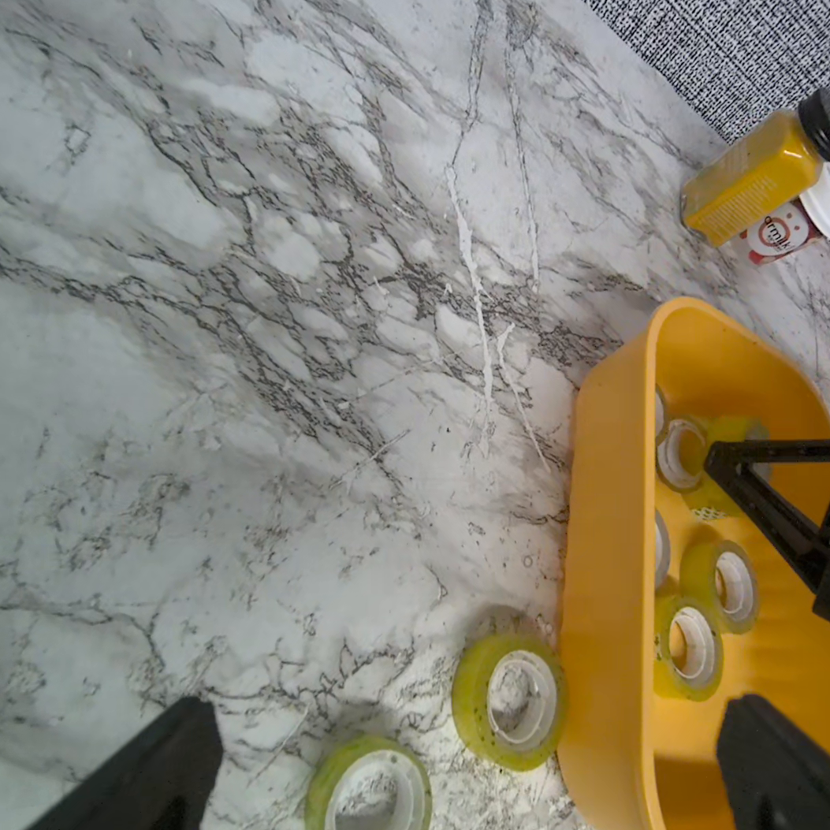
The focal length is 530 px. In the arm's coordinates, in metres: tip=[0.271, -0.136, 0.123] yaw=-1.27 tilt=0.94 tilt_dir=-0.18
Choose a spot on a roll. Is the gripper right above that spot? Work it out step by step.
Roll: pixel (508, 682)
Going straight down, the gripper lands at: (289, 669)
Gap right in the picture ≈ 0.094 m
Gap up in the picture ≈ -0.008 m
Picture right, in the arm's axes = (cos(yaw), sin(yaw)) = (cos(-1.27), sin(-1.27)) = (0.296, -0.955)
Picture up, in the arm's axes = (-sin(yaw), cos(yaw)) = (0.955, 0.296)
Move = gap right * picture right + gap up * picture up = 0.094 * (0.296, -0.955) + (-0.008) * (0.955, 0.296) = (0.020, -0.092) m
Target = tip + move = (0.271, -0.136) + (0.020, -0.092) = (0.291, -0.228) m
Distance to move = sqrt(0.020^2 + (-0.092)^2) = 0.094 m
Lined up (within 0.02 m)? 0.094 >= 0.02, so no
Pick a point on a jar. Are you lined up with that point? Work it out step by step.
Jar: pixel (829, 209)
Going straight down, the gripper lands at: (289, 669)
Gap right in the picture ≈ 0.328 m
Gap up in the picture ≈ 0.268 m
Picture right, in the arm's axes = (cos(yaw), sin(yaw)) = (cos(-1.27), sin(-1.27)) = (0.296, -0.955)
Picture up, in the arm's axes = (-sin(yaw), cos(yaw)) = (0.955, 0.296)
Move = gap right * picture right + gap up * picture up = 0.328 * (0.296, -0.955) + 0.268 * (0.955, 0.296) = (0.353, -0.234) m
Target = tip + move = (0.271, -0.136) + (0.353, -0.234) = (0.624, -0.370) m
Distance to move = sqrt(0.353^2 + (-0.234)^2) = 0.424 m
Lined up (within 0.02 m)? 0.424 >= 0.02, so no
